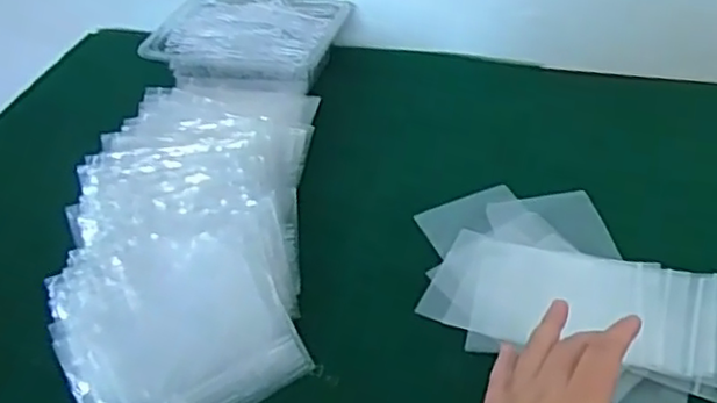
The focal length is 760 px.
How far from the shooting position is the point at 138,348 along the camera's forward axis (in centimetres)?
47.4

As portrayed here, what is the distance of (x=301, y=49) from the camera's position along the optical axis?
2.275 feet

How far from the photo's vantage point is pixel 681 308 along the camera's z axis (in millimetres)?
481

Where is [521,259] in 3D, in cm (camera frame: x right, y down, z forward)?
(11.5, 4.1, 53.8)

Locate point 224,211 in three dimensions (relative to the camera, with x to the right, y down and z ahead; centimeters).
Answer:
(-8.8, 0.7, 51.3)

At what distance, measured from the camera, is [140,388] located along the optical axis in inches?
18.41

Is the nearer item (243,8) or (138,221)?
(138,221)

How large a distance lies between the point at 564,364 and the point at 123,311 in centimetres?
26.5

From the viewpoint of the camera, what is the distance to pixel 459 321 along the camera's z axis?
0.513m

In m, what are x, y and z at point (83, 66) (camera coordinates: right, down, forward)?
(-0.294, -0.145, 0.831)

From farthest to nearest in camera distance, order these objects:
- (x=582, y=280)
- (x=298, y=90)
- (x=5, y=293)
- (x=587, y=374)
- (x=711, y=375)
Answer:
(x=5, y=293)
(x=298, y=90)
(x=582, y=280)
(x=711, y=375)
(x=587, y=374)

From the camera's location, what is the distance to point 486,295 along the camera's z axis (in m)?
0.519

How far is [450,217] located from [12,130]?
44.8cm

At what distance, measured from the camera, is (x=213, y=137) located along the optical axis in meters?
0.567

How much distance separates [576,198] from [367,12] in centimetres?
31.2

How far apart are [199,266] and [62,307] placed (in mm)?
87

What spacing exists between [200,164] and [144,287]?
0.346 ft

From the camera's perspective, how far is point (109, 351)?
0.471 metres

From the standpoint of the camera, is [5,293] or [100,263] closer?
[100,263]

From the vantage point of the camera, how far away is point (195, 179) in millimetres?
534

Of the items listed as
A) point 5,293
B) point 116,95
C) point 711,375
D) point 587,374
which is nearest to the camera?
point 587,374

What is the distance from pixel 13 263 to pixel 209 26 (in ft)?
1.013

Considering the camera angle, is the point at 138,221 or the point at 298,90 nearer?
the point at 138,221
